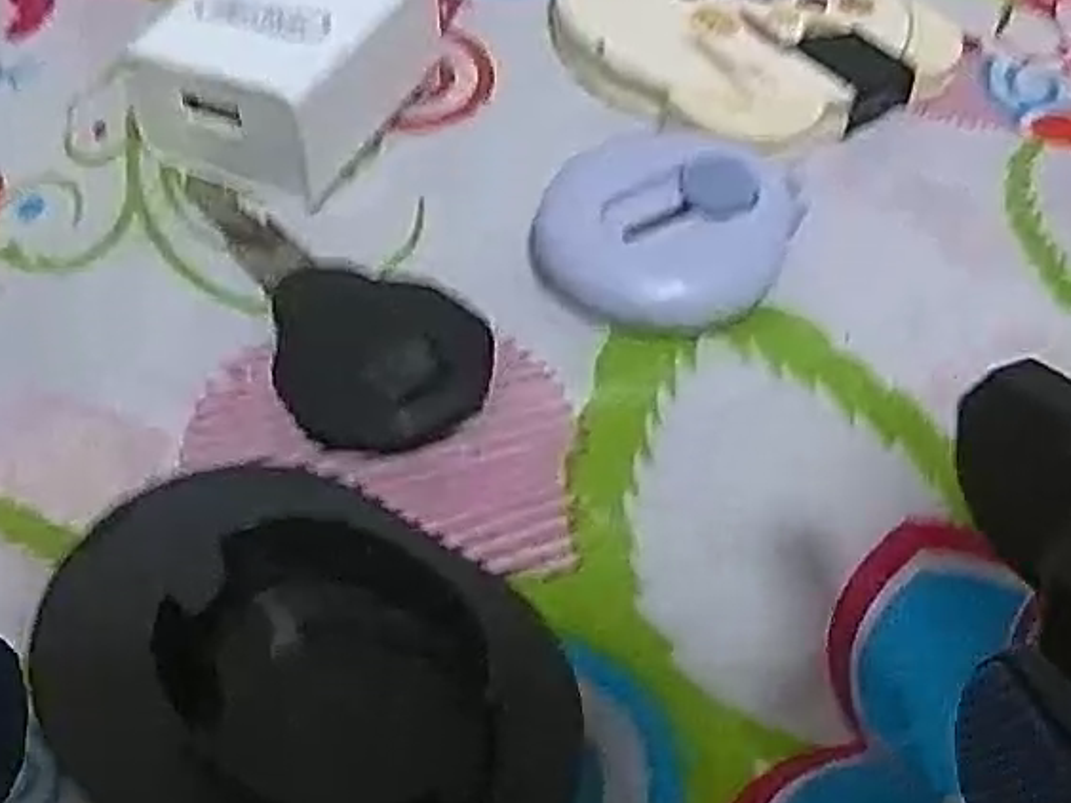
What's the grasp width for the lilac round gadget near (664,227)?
38 mm
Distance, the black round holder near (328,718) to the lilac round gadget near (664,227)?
90 mm
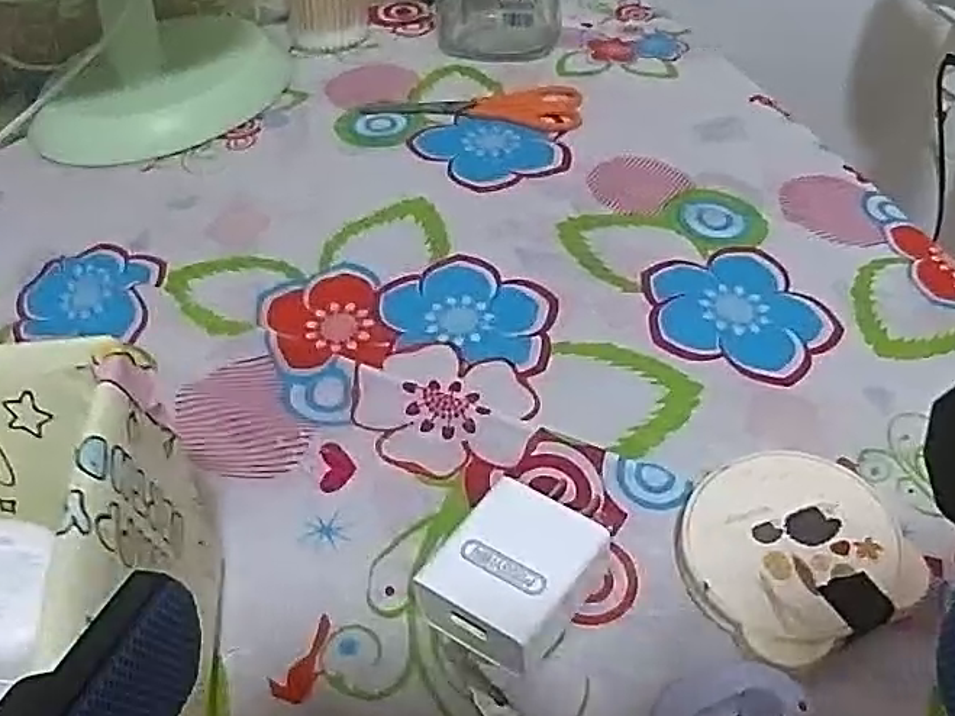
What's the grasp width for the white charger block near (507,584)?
41 mm
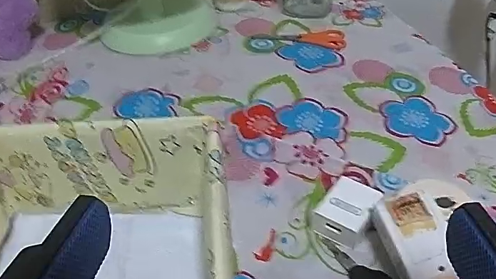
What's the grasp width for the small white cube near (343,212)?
40 mm
